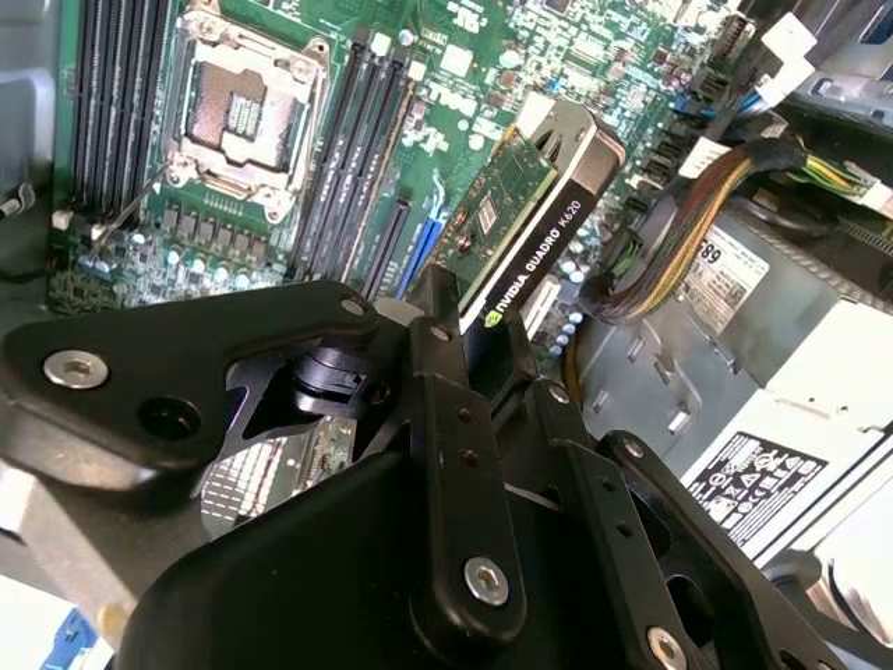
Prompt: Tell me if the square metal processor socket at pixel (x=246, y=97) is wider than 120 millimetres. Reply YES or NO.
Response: NO

